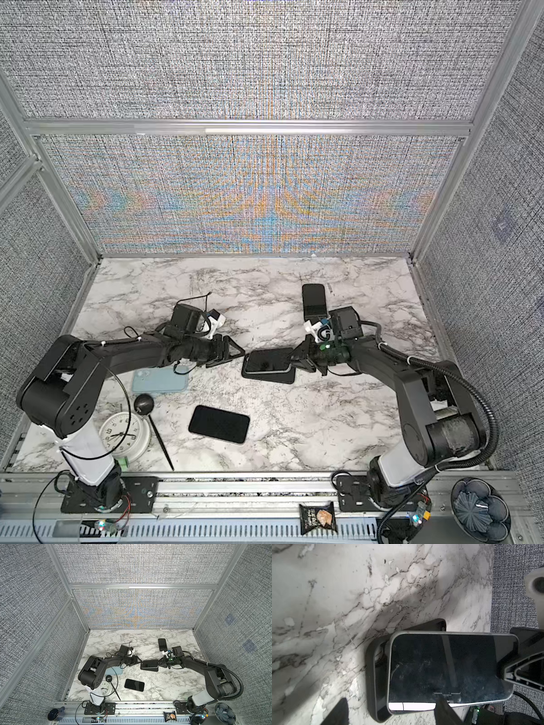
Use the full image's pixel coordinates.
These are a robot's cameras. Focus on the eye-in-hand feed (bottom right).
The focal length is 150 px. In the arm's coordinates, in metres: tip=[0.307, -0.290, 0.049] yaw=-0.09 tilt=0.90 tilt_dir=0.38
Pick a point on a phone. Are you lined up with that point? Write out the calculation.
Phone: at (449, 668)
Where the gripper would land, going straight down: (350, 684)
Gap right in the image ≈ 0.078 m
Gap up in the image ≈ 0.001 m
Image right, in the arm's axes = (cos(yaw), sin(yaw)) = (cos(-0.09), sin(-0.09)) = (0.996, -0.090)
Image up, in the arm's axes = (-sin(yaw), cos(yaw)) = (0.090, 0.996)
Move = gap right * image right + gap up * image up = 0.078 * (0.996, -0.090) + 0.001 * (0.090, 0.996) = (0.078, -0.006) m
New position = tip + move = (0.307, -0.290) + (0.078, -0.006) = (0.385, -0.296) m
Distance to move = sqrt(0.078^2 + (-0.006)^2) = 0.078 m
Lined up (within 0.02 m)? 0.078 >= 0.02, so no
